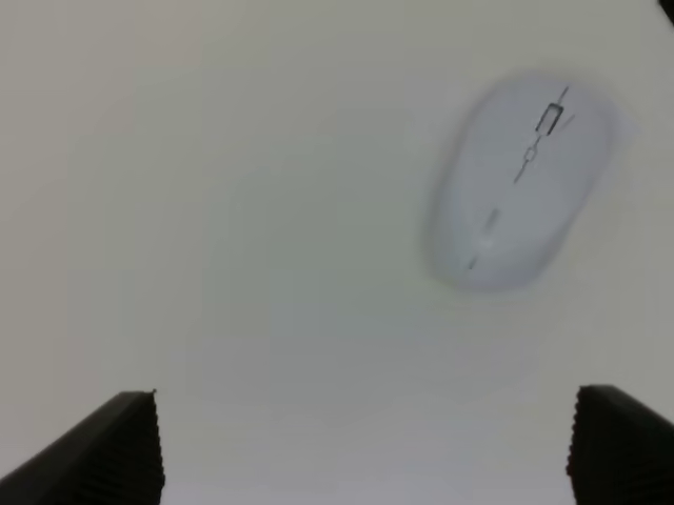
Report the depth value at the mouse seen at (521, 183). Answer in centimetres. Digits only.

30.9

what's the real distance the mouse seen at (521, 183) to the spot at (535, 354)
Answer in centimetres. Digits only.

8.1

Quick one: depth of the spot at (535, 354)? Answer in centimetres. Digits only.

30.2

